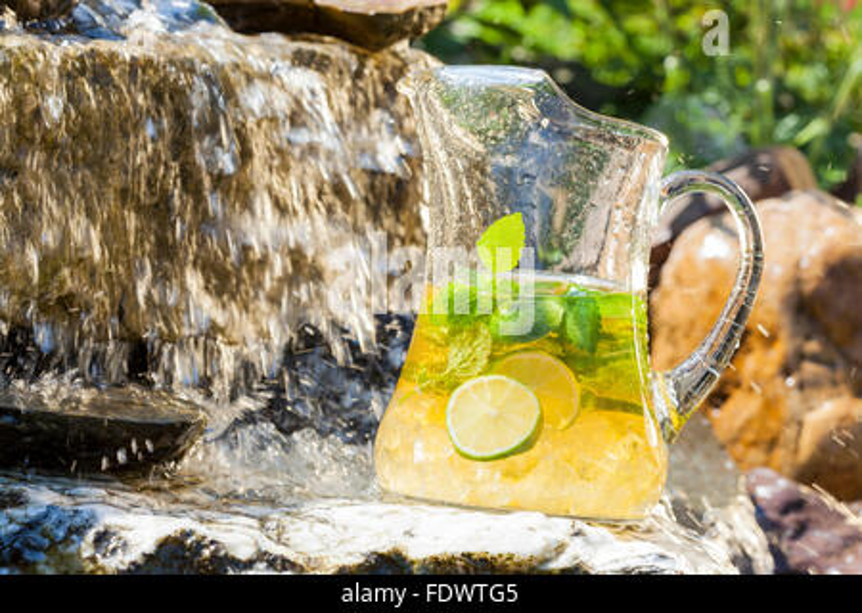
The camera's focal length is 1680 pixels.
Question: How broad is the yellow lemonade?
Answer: 0.134m

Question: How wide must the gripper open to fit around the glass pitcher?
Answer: 0.176m

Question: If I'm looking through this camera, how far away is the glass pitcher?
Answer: 0.876m

